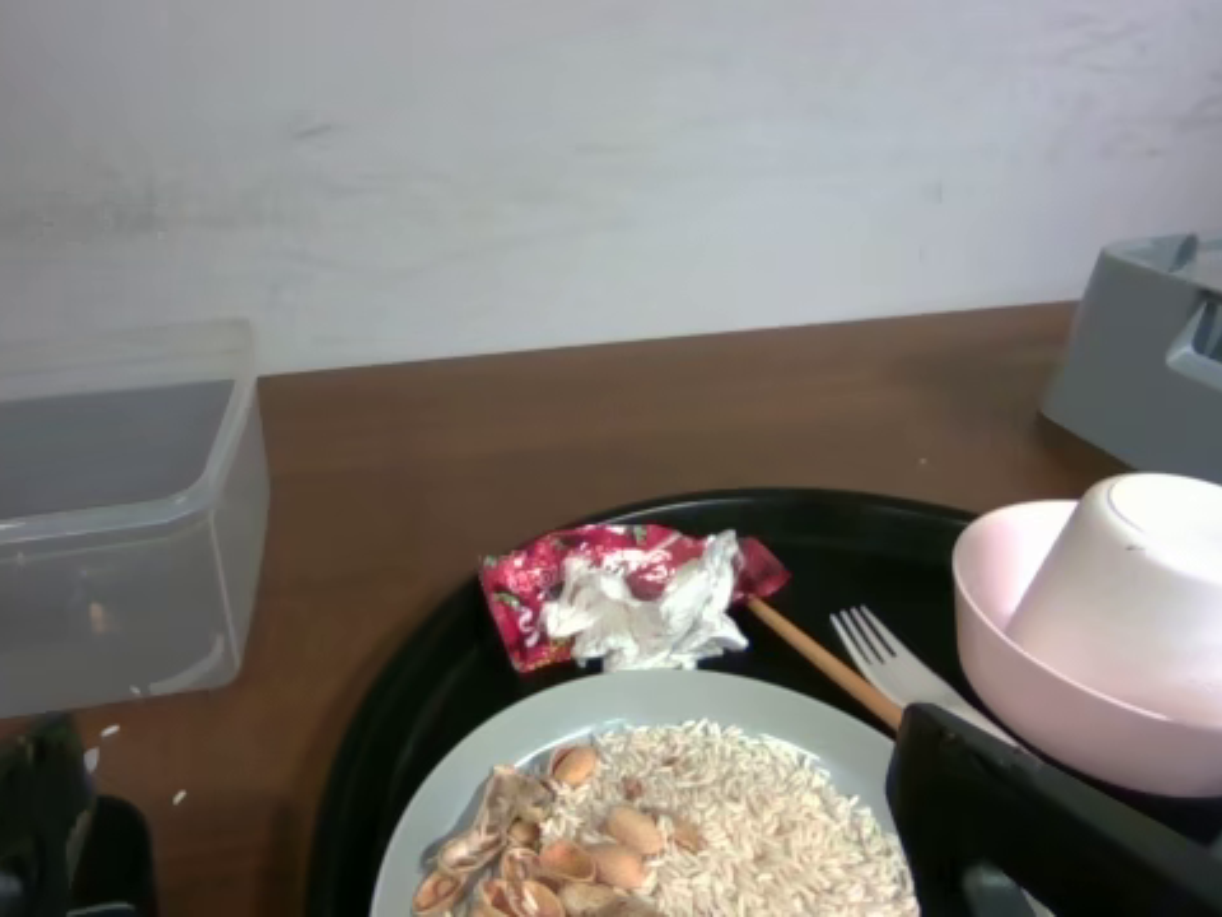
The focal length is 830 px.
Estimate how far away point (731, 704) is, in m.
0.30
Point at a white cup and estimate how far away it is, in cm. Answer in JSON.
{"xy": [1159, 602], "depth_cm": 25.8}
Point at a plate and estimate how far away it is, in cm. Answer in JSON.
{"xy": [627, 699], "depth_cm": 30.5}
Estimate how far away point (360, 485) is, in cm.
48.4
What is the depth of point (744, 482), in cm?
46.4
